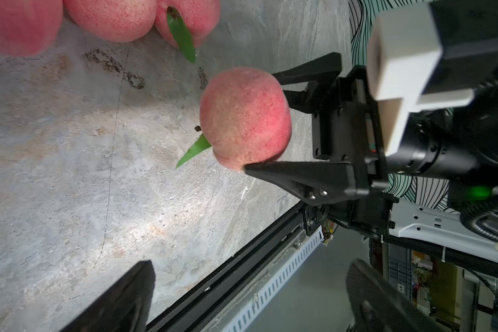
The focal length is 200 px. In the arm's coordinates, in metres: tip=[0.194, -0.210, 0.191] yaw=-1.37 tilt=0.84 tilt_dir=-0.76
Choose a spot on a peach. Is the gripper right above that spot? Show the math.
Peach: at (245, 113)
Going straight down, the gripper lands at: (139, 198)
Gap right in the picture ≈ 0.041 m
Gap up in the picture ≈ 0.076 m
Picture right, in the arm's axes = (cos(yaw), sin(yaw)) = (cos(-1.37), sin(-1.37)) = (0.199, -0.980)
Picture up, in the arm's axes = (-sin(yaw), cos(yaw)) = (0.980, 0.199)
Move = gap right × picture right + gap up × picture up = 0.041 × (0.199, -0.980) + 0.076 × (0.980, 0.199) = (0.083, -0.025) m
New position = tip + move = (0.194, -0.210) + (0.083, -0.025) = (0.277, -0.235) m
Distance to move = √(0.083² + (-0.025)²) = 0.087 m
Lined up (within 0.02 m)? 0.087 ≥ 0.02, so no
